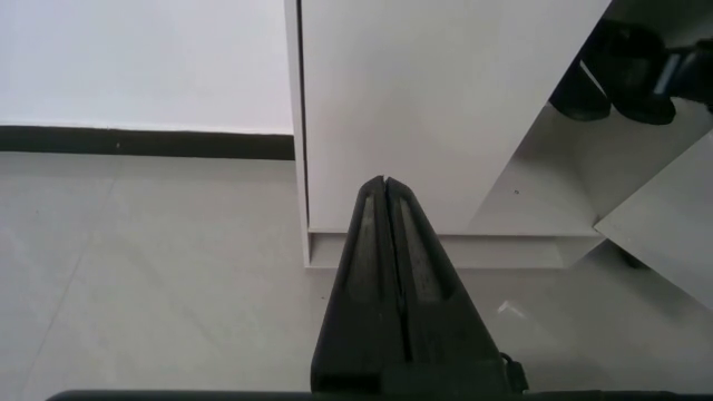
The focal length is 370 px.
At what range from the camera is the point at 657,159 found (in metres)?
0.373

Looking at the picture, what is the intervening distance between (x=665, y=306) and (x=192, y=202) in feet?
2.430

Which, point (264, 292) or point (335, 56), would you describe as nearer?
point (335, 56)

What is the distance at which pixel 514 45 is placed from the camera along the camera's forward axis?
24.9 centimetres

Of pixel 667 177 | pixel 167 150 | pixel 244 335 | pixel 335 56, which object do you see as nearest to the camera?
pixel 335 56

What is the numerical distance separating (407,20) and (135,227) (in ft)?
1.575

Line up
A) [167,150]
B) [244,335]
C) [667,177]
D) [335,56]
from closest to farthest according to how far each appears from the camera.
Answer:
1. [335,56]
2. [667,177]
3. [244,335]
4. [167,150]

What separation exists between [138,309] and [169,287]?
1.70 inches

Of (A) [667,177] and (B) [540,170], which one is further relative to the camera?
(B) [540,170]

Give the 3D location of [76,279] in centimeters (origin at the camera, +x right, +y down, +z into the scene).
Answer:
(-36.9, 10.1, 47.7)

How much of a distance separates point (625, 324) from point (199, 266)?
61.9 centimetres

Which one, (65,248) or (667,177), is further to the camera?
(65,248)

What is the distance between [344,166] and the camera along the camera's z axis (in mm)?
339

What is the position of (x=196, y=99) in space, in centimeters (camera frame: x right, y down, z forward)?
(-22.5, -14.7, 51.5)

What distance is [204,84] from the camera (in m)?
0.496

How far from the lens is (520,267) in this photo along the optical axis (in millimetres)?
548

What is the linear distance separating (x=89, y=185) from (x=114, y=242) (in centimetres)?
11.3

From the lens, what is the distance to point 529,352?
1.610 feet

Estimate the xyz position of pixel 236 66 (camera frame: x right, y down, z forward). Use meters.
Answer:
(-0.155, -0.181, 0.478)

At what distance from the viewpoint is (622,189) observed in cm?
42.3

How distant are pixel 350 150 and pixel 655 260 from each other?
39.2 centimetres

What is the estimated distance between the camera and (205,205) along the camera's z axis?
21.72 inches

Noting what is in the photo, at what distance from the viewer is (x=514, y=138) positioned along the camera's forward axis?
1.059 feet
